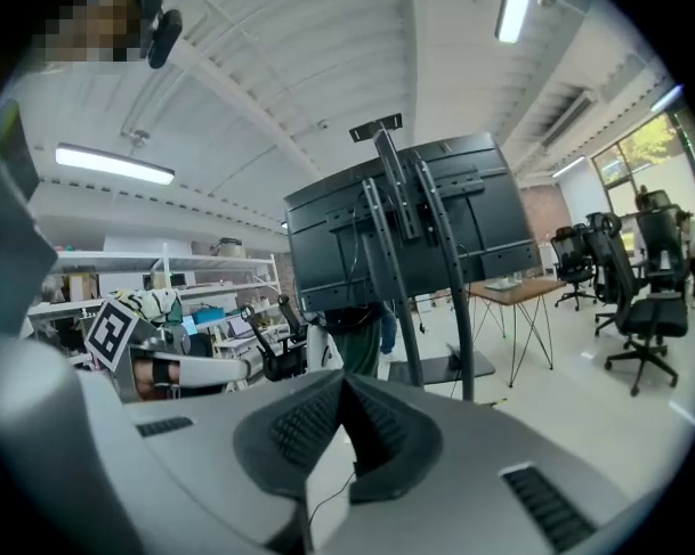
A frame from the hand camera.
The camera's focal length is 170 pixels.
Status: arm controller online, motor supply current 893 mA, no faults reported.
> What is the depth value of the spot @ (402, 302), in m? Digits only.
0.61
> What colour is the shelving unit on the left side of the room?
White
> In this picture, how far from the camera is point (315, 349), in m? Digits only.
1.24
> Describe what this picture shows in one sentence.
A wide-angle view of a bright workspace with the back of a large screen on a black stand, office chairs, a wooden-topped table and cluttered white shelves.
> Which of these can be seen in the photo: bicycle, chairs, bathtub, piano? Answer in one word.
Chairs
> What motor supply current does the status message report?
893 mA
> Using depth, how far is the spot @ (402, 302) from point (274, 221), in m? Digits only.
3.95
